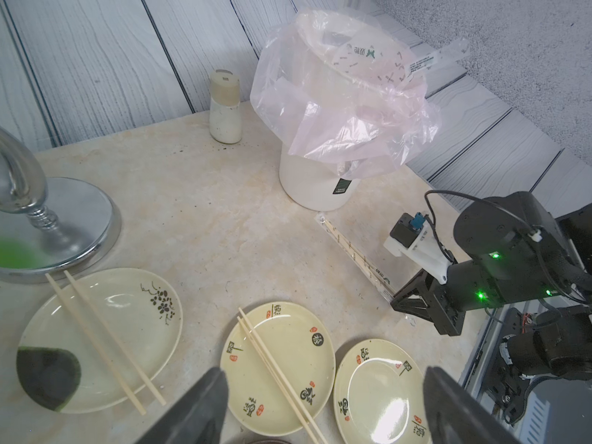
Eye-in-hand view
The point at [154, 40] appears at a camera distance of 45cm.
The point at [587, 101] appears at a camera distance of 42cm.
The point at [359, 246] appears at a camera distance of 46cm.
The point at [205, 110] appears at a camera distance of 57cm.
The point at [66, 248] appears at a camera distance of 34cm.
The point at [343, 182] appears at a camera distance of 43cm.
